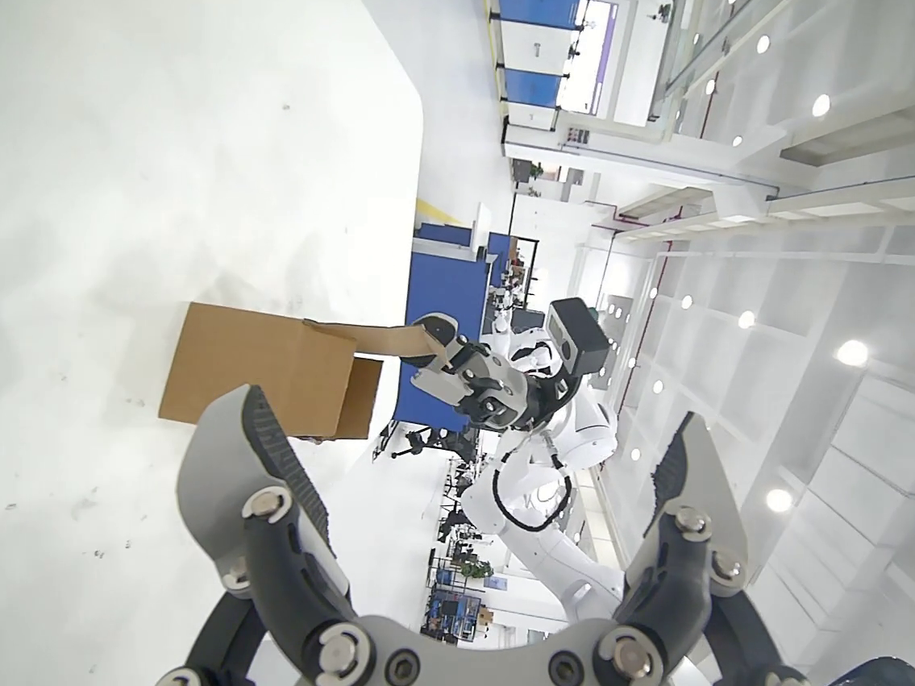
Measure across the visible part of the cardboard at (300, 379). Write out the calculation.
Physical span ≈ 8.2 cm
Edge pixels: (295, 435), (307, 321)
Apparent span = √((307 − 295)² + (435 − 321)²) = 115 px
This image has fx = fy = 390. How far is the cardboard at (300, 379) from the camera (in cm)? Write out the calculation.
Distance = focal length × physical span / apparent span = 390 × 8.2 / 115 = 27.8 cm
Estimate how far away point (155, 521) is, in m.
0.253
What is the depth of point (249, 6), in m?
0.240
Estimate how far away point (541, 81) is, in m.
4.875
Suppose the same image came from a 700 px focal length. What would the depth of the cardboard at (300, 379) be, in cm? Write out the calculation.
Distance = focal length × physical span / apparent span = 700 × 8.2 / 115 = 49.9 cm
